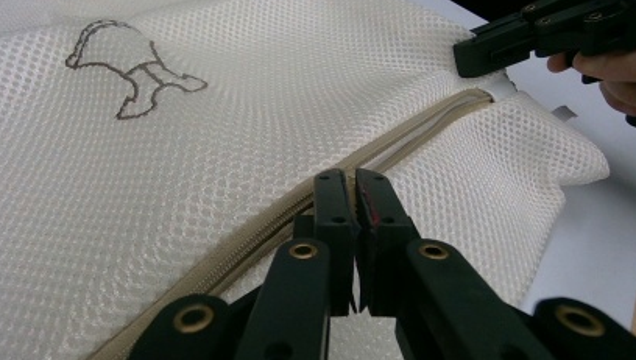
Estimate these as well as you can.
Estimate depth: the zipper @ x=296, y=206. In inches, please. No need to be exact. 5 inches
I want to know how far pixel x=95, y=197 is from the camera. In inches, please. No need to be exact. 6 inches
ok so pixel x=533, y=28 and pixel x=61, y=189, which one is further away from the camera in this shot pixel x=533, y=28
I need to know which is nearer the camera, pixel x=526, y=74 or pixel x=516, y=131. pixel x=516, y=131
Work out how far pixel x=512, y=55 is from the camera's viewpoint. In inches, please. No need to be exact. 8 inches
